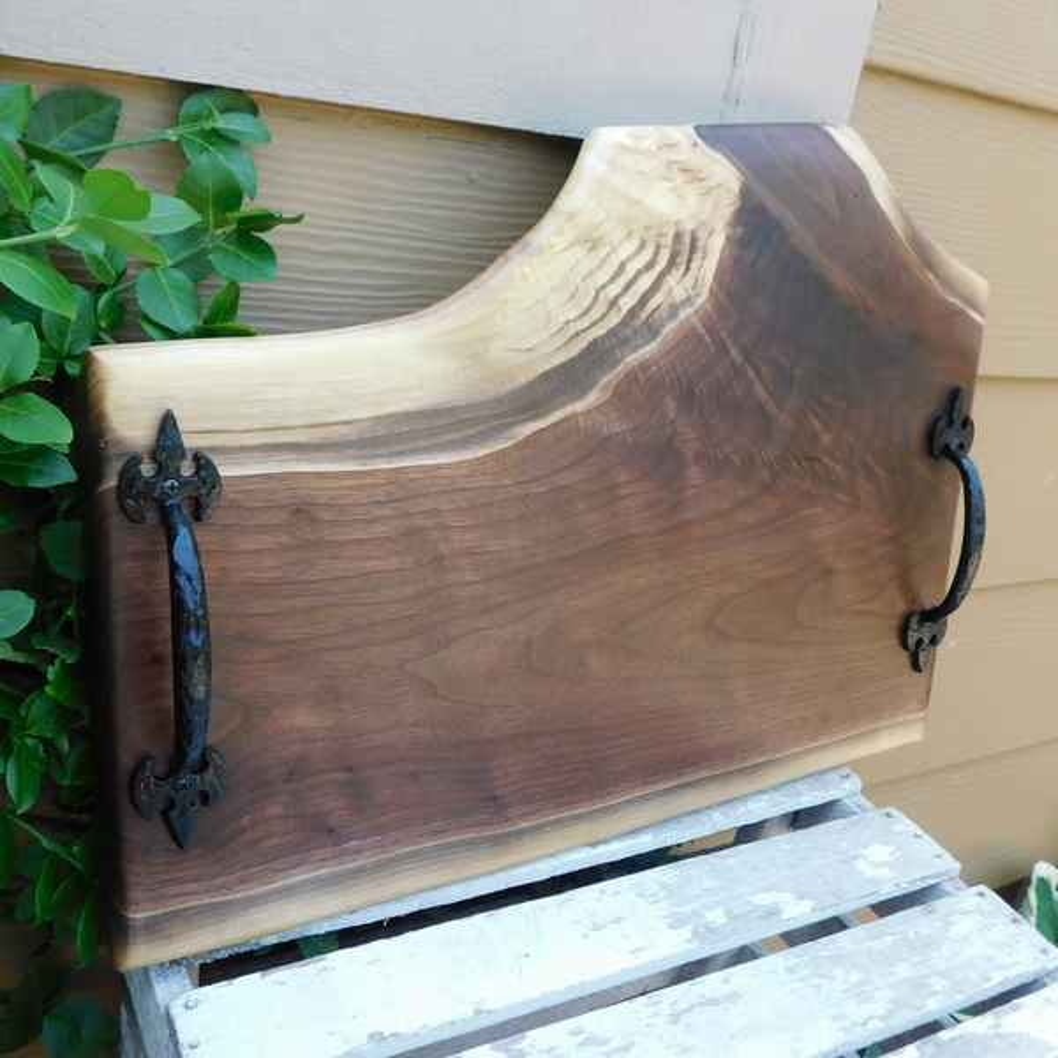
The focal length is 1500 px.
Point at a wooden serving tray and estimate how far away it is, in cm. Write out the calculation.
Location: (538, 535)
Endpoints: (108, 817), (961, 267)
Span in the image = √((961 − 108)² + (817 − 267)²) = 1015 px
True span ≈ 50.0 cm
Distance from the camera = focal length × true span / span in the image = 1500 × 50.0 / 1015 = 73.9 cm
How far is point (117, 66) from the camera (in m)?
0.678
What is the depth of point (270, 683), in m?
0.676
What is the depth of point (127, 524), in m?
0.636
